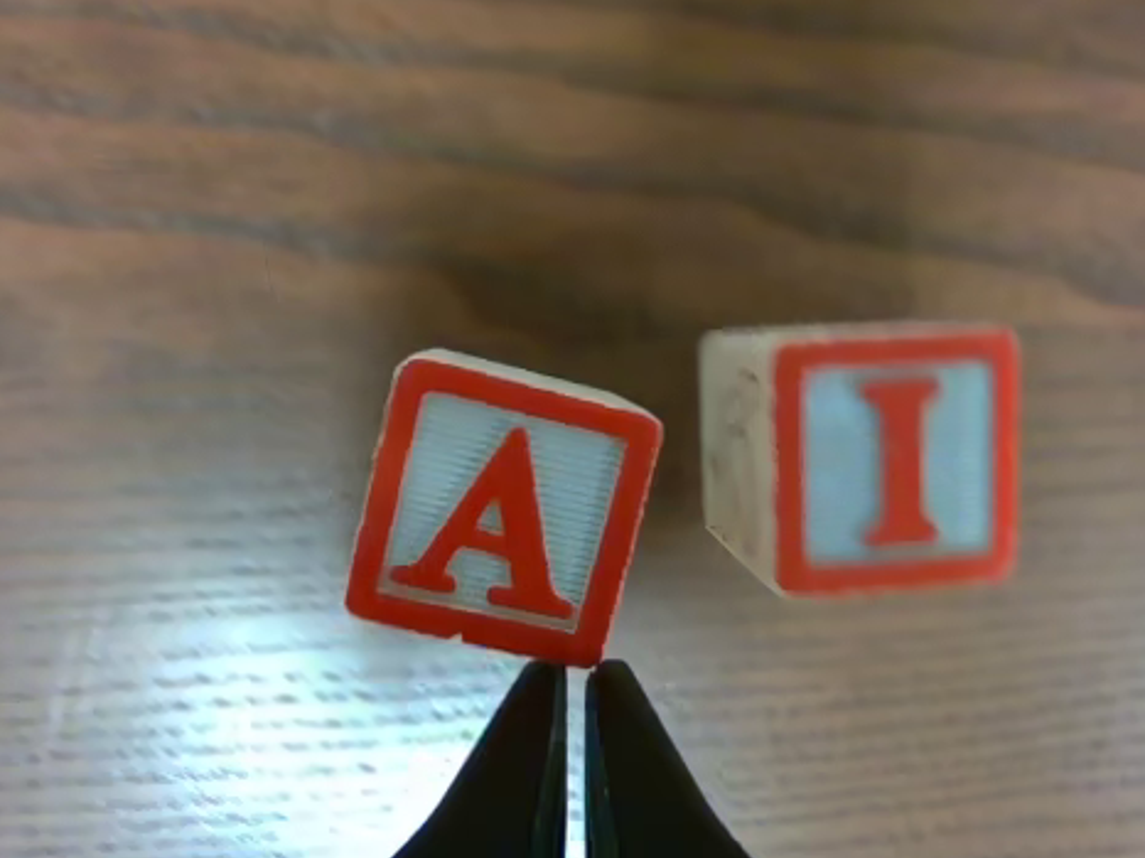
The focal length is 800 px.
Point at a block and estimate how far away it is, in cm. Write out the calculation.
Location: (519, 453)
Edge pixels: (469, 640), (536, 375)
Size in the image = sqrt((536 - 469)**2 + (640 - 375)**2) = 273 px
Physical size ~ 2.9 cm
Depth = focal length * physical size / size in the image = 800 * 2.9 / 273 = 8.5 cm
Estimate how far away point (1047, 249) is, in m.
0.12
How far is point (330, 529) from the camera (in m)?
0.12
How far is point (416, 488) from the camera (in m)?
0.08
